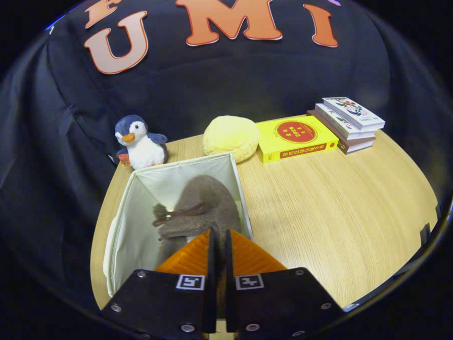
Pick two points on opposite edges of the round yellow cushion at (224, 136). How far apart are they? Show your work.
Real span ≈ 15.3 cm
Endpoints: (204, 131), (258, 145)
Span in the image = sqrt((258 - 204)^2 + (145 - 131)^2) = 56 px
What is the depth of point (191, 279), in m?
0.065
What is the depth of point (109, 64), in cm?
43.5
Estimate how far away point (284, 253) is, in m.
0.260
